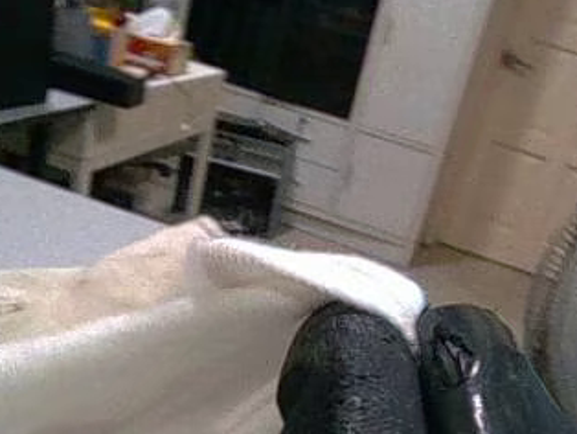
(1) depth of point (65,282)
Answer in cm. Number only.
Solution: 62
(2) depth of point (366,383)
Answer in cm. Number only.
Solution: 7
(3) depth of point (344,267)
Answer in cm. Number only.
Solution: 9
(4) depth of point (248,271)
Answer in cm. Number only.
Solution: 10
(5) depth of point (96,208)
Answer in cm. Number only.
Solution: 84
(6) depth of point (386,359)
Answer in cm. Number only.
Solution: 8
